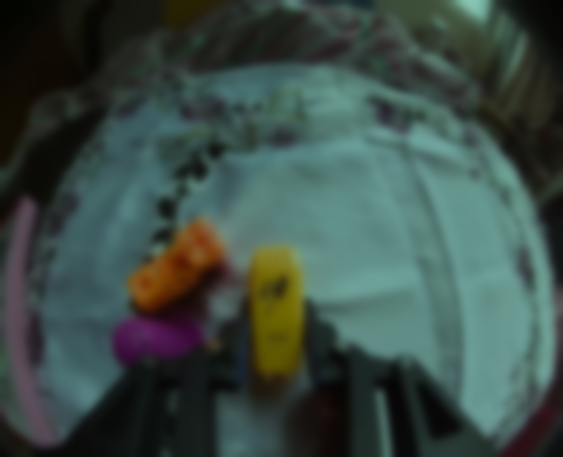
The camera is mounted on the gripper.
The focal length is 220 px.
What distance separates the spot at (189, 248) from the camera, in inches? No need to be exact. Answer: 4 inches.
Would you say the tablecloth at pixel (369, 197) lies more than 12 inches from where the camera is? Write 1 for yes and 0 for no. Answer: 0
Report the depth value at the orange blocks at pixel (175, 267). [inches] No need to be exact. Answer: 4 inches.
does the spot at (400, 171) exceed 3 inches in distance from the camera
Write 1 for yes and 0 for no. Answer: 1
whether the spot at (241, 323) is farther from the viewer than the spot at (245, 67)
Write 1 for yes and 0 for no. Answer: 0
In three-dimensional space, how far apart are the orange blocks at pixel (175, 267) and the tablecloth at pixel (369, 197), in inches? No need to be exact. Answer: 6 inches.
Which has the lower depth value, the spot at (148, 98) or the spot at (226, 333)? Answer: The spot at (226, 333).
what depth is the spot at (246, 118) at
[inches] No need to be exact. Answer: 8 inches.
